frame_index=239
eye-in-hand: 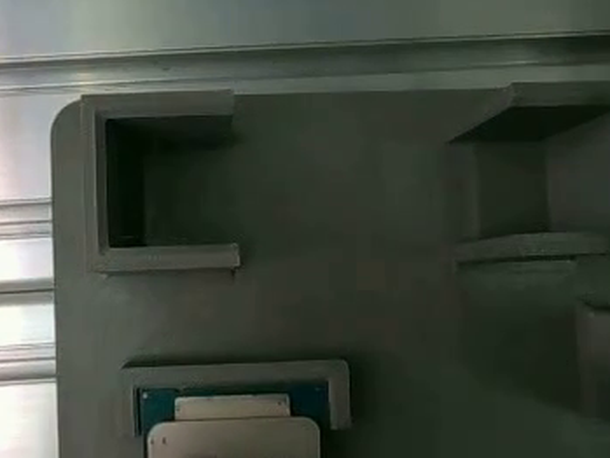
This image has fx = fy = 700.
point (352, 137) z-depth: 192 millimetres
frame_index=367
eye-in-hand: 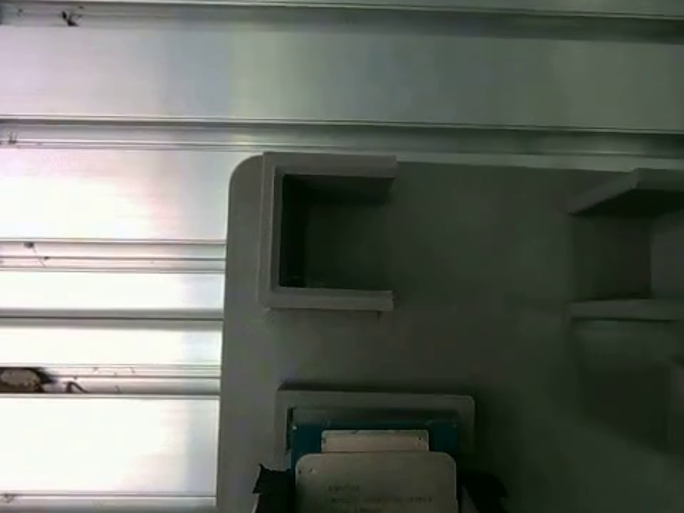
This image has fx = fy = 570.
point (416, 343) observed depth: 176 millimetres
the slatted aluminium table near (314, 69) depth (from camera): 189 millimetres
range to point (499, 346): 177 millimetres
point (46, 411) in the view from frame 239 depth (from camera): 179 millimetres
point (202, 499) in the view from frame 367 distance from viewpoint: 176 millimetres
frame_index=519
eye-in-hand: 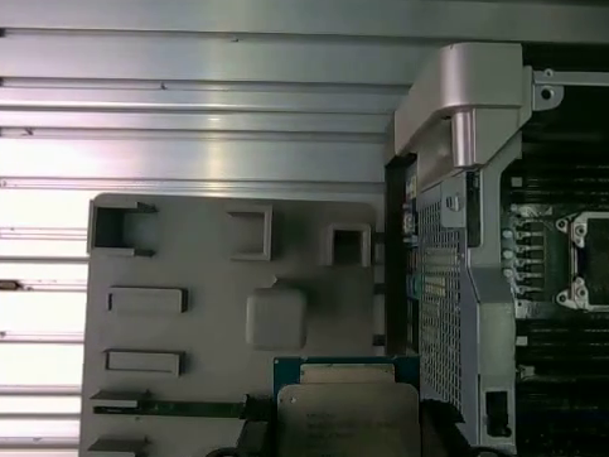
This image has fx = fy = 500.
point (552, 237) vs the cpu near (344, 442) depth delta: 224 millimetres
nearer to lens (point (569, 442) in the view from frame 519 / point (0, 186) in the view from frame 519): point (569, 442) in the view from frame 519
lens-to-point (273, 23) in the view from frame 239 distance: 197 millimetres
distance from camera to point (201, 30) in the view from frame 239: 193 millimetres
